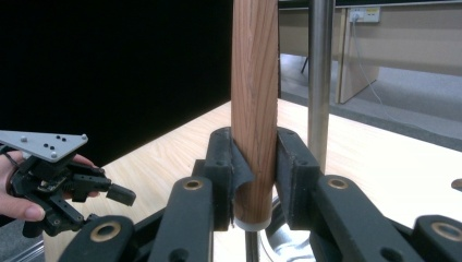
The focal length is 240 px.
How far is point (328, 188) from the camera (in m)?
0.069
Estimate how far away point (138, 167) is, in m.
0.524
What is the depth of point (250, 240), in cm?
11.4
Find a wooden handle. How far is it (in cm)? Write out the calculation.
Location: (253, 98)
Endpoints: (231, 111), (277, 112)
Apparent size = √((277 − 231)² + (112 − 111)²) = 46 px
Real size ≈ 1.8 cm
Distance from the camera = focal length × real size ÷ apparent size = 240 × 1.8 ÷ 46 = 9.4 cm
